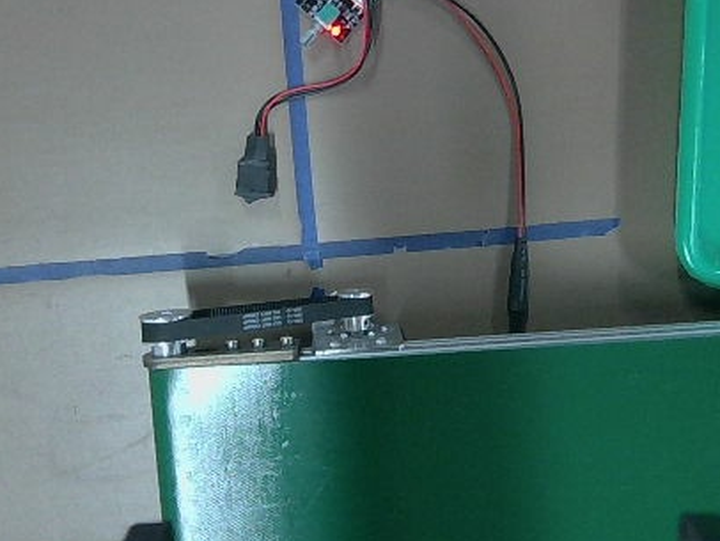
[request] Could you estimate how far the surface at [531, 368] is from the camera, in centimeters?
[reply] 42.0
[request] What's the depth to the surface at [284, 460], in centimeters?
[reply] 42.7
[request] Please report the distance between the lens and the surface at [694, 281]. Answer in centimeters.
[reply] 50.4
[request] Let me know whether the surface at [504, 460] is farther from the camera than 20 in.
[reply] No
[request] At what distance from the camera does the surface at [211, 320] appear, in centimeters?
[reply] 44.4
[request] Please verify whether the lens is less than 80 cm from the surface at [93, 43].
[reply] Yes
